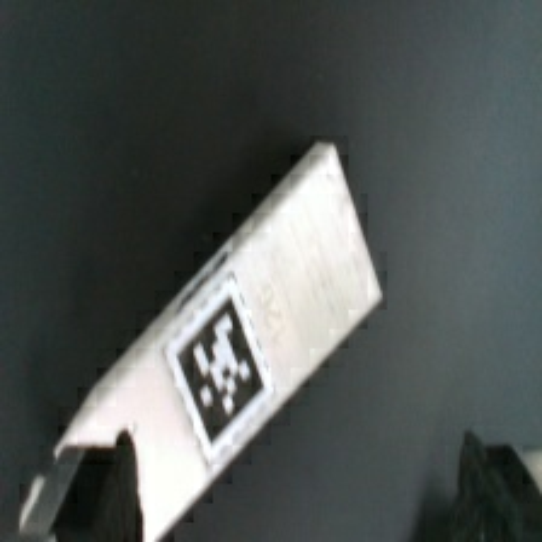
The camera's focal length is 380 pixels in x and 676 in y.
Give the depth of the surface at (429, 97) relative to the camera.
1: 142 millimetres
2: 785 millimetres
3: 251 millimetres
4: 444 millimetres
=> 1
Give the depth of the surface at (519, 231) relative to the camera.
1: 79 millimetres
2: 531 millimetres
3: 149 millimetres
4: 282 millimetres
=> 3
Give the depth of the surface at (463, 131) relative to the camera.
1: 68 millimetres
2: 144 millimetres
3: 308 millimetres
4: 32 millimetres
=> 2
